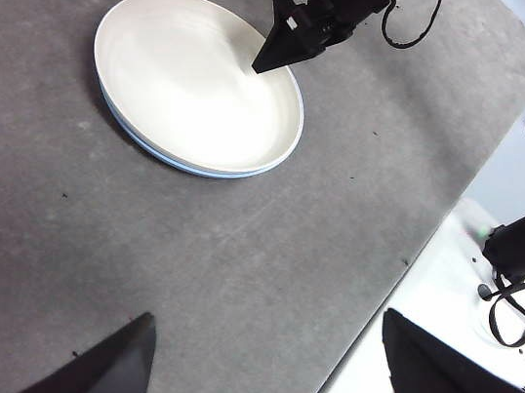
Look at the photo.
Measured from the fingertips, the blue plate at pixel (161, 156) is 29 centimetres away.
